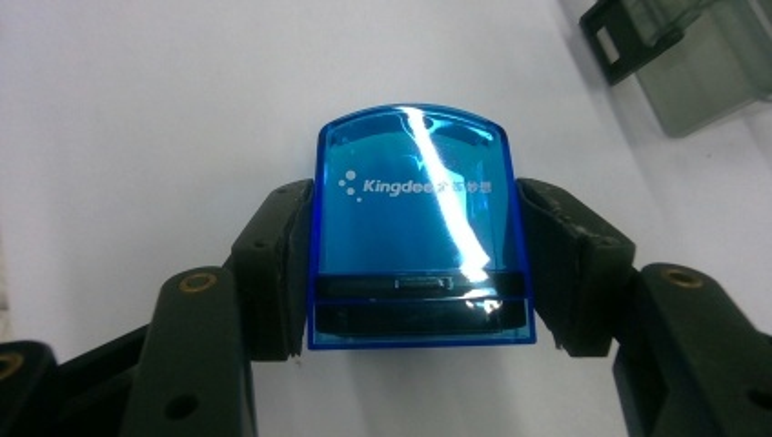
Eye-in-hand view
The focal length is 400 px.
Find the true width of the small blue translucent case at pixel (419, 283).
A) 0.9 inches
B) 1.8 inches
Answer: B
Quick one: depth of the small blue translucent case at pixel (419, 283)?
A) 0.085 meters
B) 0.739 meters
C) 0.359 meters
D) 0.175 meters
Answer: A
